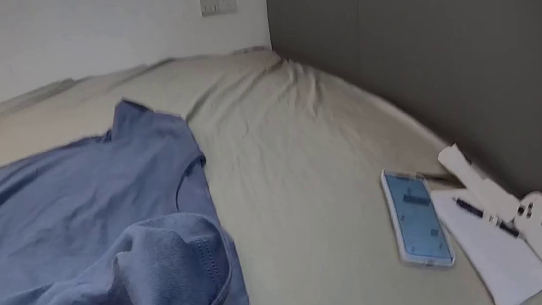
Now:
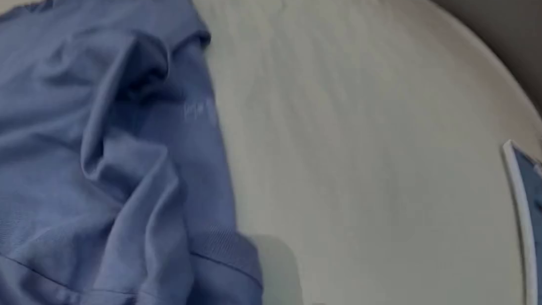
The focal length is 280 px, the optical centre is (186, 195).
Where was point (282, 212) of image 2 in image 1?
[239, 223]
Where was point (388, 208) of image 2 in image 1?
[288, 216]
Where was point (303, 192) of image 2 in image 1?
[247, 215]
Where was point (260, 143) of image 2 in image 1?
[230, 201]
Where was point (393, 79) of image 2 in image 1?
[304, 160]
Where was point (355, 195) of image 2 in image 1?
[272, 213]
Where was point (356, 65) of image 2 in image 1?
[282, 159]
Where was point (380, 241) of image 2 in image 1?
[283, 227]
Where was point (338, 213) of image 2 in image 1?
[263, 220]
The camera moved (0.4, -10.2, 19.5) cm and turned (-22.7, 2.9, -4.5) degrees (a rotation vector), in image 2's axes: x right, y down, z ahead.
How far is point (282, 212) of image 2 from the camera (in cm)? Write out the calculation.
Same point in image 1: (239, 223)
Lens distortion: small
With the camera's turn undone = (239, 223) rotated by (22.7, -2.9, 4.5) degrees = (228, 114)
Shift in y = 114 - 212 = -98 px
Pixels from centre = 114 - 195 = -81 px
Depth = (focal length * move down - pixels from centre * move ahead) / shift = (280 * (-10.2) - (-81) * 19.5) / (-98) = (-2856 - (-1579.5)) / (-98) = -1276.5 / (-98) = 13.0 cm
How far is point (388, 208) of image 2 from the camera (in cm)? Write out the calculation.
Same point in image 1: (288, 216)
Lens distortion: too large to triangulate
Depth: about 12.4 cm
